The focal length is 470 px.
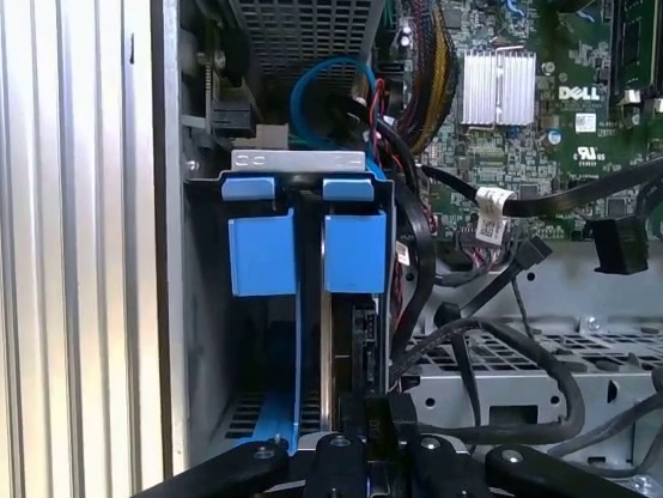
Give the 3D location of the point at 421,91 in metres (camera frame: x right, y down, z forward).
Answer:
(0.042, -0.074, 0.224)

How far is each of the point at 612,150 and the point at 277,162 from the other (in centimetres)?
24.2

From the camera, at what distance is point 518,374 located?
0.224 meters

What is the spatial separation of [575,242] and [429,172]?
115 mm

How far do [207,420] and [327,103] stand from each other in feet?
0.516

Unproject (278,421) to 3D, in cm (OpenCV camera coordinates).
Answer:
(-2.4, 7.9, 21.3)

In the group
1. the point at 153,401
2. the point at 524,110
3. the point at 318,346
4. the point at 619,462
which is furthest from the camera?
the point at 153,401

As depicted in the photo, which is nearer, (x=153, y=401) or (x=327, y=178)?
(x=327, y=178)

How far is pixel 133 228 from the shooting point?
0.306 meters

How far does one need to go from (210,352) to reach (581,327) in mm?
248

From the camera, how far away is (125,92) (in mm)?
304

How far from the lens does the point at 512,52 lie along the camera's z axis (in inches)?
11.27

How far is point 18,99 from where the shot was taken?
300mm

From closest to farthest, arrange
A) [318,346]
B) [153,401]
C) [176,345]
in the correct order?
[176,345], [318,346], [153,401]

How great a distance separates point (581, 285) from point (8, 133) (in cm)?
38.3

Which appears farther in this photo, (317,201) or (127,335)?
(127,335)

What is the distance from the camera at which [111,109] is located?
0.997 ft

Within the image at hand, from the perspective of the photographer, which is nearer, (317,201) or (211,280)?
(317,201)

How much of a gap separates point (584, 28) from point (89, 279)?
1.144 ft

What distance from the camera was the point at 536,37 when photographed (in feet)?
0.953

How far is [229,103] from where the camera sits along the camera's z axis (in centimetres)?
17.3

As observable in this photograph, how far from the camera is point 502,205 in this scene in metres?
0.178

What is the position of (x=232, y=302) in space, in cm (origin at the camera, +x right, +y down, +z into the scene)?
(-4.8, 2.6, 23.1)
